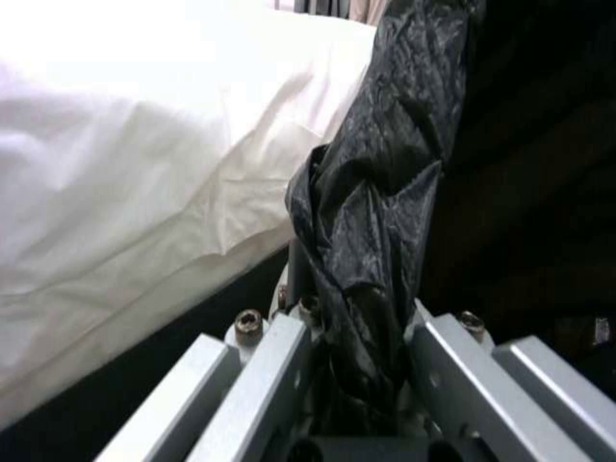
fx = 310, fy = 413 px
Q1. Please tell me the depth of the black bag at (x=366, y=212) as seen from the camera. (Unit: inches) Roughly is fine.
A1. 4 in

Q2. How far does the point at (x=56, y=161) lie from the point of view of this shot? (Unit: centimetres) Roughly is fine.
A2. 22 cm

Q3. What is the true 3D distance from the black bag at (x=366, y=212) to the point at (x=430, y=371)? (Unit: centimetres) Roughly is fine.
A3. 4 cm

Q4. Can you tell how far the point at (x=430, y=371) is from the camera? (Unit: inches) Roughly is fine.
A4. 4 in

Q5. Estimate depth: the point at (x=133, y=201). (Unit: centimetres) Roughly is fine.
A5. 26 cm

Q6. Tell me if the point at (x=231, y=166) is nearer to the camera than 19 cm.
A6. no

